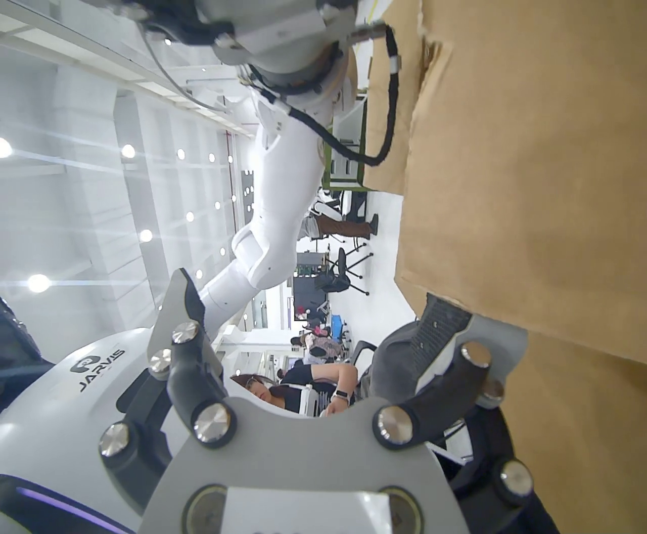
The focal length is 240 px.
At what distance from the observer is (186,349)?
7.9 cm

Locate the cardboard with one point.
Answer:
[530, 177]

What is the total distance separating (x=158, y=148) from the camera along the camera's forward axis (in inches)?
186.67

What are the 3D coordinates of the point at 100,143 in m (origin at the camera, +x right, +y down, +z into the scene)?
(-3.572, -1.876, 3.769)

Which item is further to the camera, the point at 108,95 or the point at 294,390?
the point at 108,95

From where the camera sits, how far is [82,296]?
3658 millimetres

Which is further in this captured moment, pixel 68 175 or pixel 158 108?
pixel 158 108

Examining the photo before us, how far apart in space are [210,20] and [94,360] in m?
0.41

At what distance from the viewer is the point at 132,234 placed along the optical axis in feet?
14.48

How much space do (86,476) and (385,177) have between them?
19.52 inches

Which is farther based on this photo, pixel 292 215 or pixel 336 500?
pixel 292 215

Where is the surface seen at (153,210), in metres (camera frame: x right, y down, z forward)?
(-3.243, -0.914, 4.715)

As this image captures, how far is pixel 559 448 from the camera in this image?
10.0 cm

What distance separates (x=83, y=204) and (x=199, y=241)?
245.1 centimetres

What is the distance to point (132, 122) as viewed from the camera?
4211 millimetres

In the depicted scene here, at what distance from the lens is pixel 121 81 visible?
3.87 meters

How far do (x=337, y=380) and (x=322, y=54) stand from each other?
110.8 cm

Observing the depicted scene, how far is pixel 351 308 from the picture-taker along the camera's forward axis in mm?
4073
